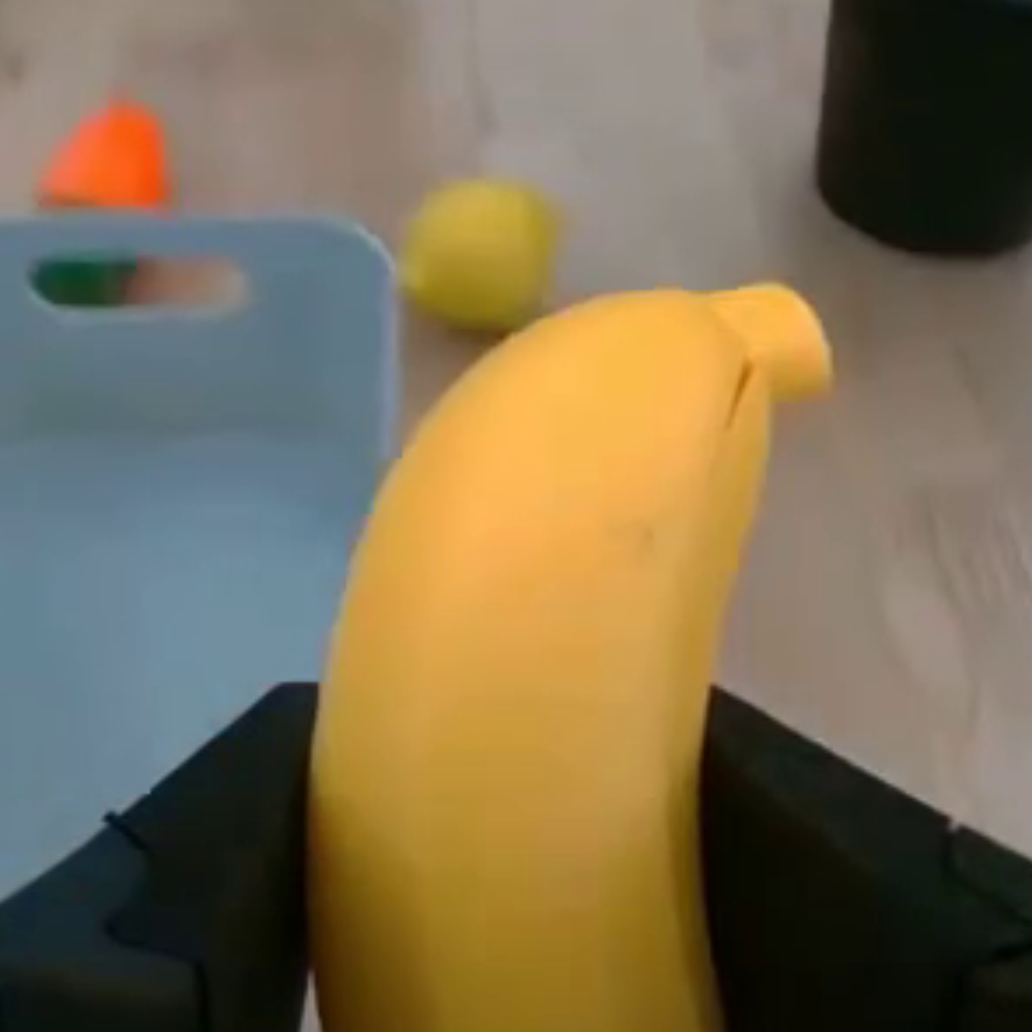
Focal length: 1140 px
Input: Suppose the lens is sharp at the distance of the yellow lemon. Is the banana blurry from being in front of the focus or behind the focus?
Output: In front of the focus
Input: With y pointing up, when moving the mouse from the yellow lemon to the banana, is the vertical offset positive or negative?
Output: Negative
